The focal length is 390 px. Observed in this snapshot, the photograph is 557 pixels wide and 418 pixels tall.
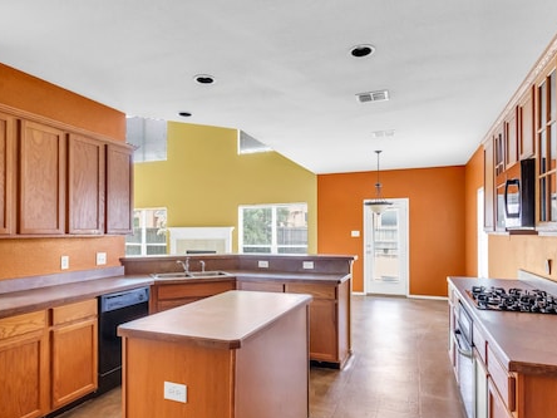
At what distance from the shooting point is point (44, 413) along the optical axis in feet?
8.27

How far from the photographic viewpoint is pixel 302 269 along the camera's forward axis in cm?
431

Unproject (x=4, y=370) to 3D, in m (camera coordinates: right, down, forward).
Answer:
(-1.68, 0.99, 2.26)

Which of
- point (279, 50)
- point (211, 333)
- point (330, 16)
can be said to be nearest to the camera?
point (211, 333)

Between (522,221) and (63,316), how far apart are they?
3.13 metres

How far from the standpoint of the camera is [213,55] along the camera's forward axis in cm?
270

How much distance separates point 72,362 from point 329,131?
356 centimetres

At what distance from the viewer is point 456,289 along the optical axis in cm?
320

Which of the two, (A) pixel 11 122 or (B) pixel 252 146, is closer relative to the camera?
(A) pixel 11 122

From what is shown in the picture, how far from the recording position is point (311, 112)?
156 inches

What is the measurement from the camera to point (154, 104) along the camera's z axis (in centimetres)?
373

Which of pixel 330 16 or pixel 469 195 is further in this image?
pixel 469 195

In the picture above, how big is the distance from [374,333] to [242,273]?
200cm

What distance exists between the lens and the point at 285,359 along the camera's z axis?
2266 millimetres

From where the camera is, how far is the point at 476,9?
2.18m

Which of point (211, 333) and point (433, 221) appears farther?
point (433, 221)

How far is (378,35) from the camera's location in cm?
246

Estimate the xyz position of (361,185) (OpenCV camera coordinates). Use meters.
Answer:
(1.64, -0.46, 7.75)

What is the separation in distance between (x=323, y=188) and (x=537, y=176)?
18.7 feet

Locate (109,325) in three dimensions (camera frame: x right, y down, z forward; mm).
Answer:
(-1380, 954, 3072)

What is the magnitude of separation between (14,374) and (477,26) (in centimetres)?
351

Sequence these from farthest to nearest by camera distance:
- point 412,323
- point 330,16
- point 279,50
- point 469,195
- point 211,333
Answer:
point 469,195, point 412,323, point 279,50, point 330,16, point 211,333

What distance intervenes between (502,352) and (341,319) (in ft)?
7.57
